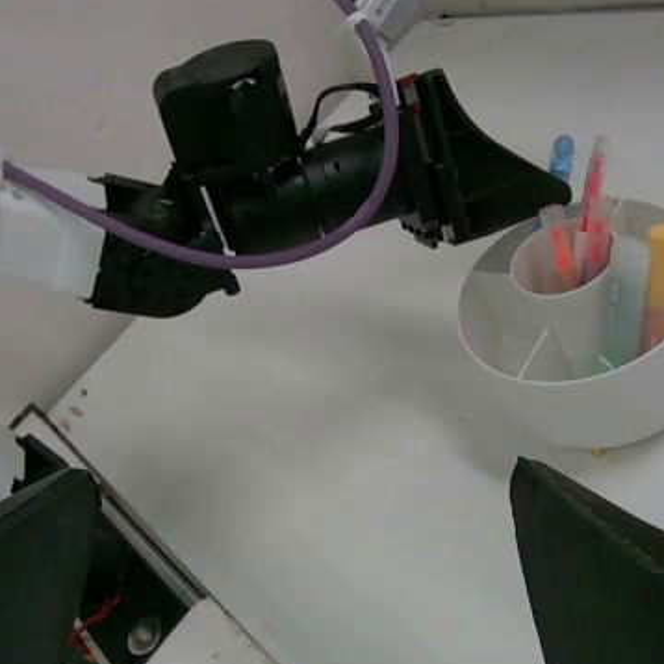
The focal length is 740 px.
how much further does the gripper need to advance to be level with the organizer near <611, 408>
Approx. 6.8 inches.
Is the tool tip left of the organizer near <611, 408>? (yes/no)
Yes
